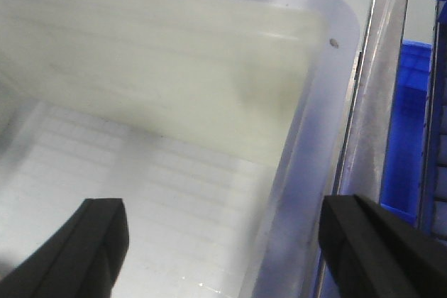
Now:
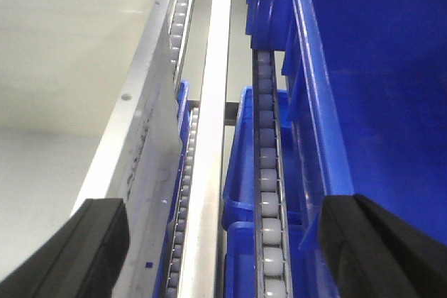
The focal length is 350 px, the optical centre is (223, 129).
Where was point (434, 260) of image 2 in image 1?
on the gripper
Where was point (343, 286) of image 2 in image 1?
on the gripper
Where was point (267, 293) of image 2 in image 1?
out of view
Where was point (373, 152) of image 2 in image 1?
out of view
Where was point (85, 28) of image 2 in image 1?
[204, 47]
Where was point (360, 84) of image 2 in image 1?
out of view
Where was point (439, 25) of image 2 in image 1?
out of view
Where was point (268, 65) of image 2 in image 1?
out of view
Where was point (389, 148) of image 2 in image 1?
out of view
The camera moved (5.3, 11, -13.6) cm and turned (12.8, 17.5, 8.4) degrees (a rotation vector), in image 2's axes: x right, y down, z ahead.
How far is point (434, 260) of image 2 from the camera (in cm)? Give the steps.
In image 1: it moves with the camera, so can't triangulate
Estimated depth ≈ 7.5 cm
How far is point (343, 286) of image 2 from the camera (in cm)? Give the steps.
In image 1: it moves with the camera, so can't triangulate
Estimated depth ≈ 9.5 cm
